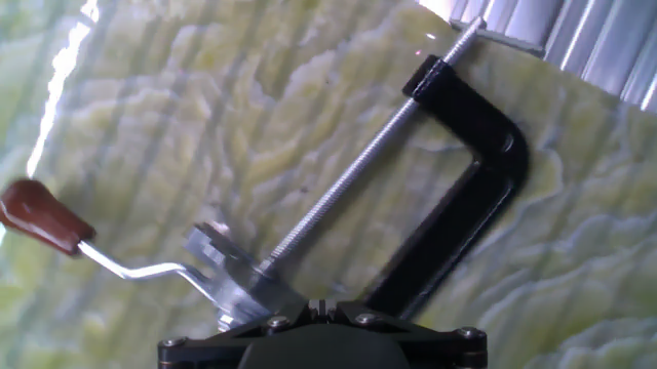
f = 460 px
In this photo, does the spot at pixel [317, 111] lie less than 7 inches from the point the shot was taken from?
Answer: nope
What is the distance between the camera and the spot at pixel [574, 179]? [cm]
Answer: 41.4 centimeters
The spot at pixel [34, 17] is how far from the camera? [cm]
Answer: 40.3 centimeters
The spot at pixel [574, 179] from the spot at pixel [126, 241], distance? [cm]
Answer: 40.3 centimeters
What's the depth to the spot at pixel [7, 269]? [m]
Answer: 0.418 meters
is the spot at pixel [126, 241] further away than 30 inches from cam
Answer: nope
